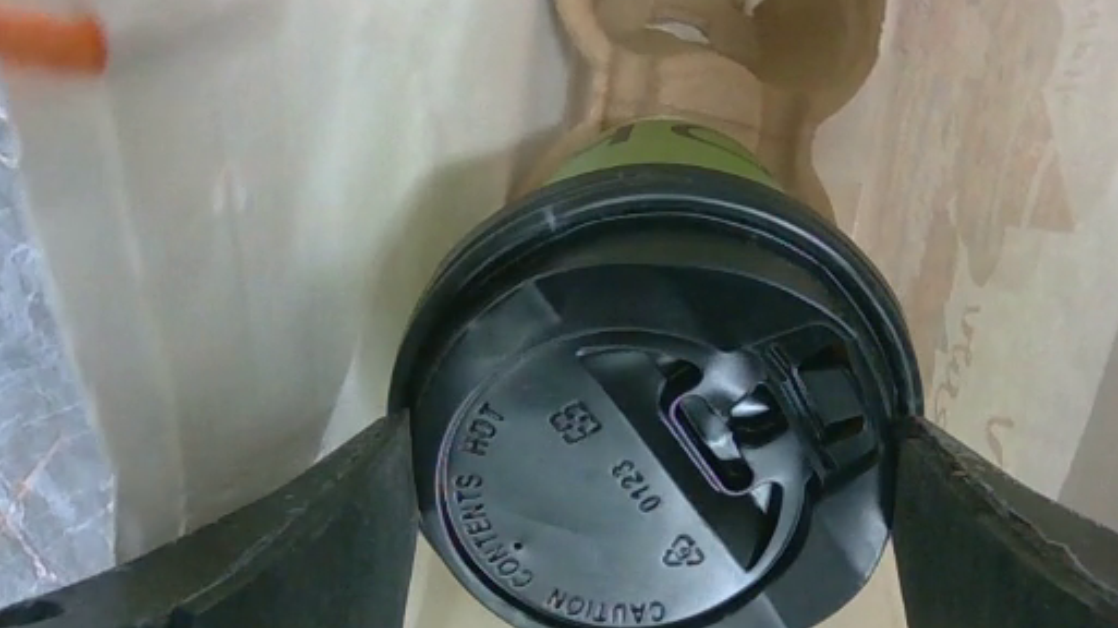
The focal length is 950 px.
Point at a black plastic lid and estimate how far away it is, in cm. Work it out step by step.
Position in the image: (654, 387)
Edge pixels: (403, 351), (889, 473)
Apparent size = sqrt((889 - 403)^2 + (473 - 351)^2) = 501 px
Real size: about 7.6 cm
Depth = focal length * real size / apparent size = 950 * 7.6 / 501 = 14.4 cm
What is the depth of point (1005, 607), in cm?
9.7
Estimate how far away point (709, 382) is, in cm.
13.6
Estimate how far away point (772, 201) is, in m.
0.139
